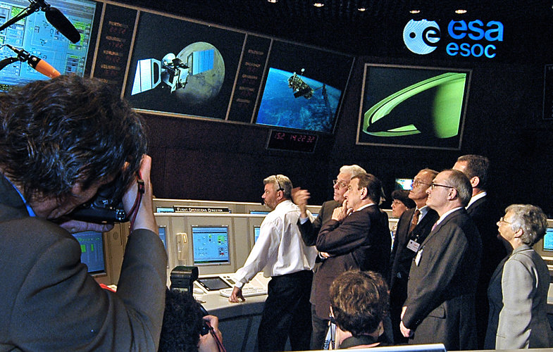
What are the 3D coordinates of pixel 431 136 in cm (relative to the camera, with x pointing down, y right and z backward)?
(-45, 179, -634)

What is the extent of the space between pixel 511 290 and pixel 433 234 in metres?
0.54

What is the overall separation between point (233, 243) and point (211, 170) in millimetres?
2051

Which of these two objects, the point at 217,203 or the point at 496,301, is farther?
the point at 217,203

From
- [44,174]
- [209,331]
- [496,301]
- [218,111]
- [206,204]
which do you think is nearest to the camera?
[44,174]

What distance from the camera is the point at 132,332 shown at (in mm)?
770

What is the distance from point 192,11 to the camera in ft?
16.3

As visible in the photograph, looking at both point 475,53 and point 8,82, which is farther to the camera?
point 475,53

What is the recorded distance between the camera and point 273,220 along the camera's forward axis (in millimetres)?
3605

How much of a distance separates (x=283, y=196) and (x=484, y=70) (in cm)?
355

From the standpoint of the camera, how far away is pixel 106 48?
4.60 meters

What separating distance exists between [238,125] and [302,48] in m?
1.03

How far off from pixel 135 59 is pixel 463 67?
3614 millimetres

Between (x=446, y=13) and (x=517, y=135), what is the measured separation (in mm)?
1771

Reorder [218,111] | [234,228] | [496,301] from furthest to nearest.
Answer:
[218,111] → [234,228] → [496,301]

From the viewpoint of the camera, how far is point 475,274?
2857 millimetres

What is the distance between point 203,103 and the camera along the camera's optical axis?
534cm

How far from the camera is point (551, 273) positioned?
441cm

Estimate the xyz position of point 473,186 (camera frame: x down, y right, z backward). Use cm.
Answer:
(7, 124, -344)

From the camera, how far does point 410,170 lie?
6.46m

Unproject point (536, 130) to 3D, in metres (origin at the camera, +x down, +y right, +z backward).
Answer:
(-0.53, 3.01, -6.37)

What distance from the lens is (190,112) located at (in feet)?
17.4
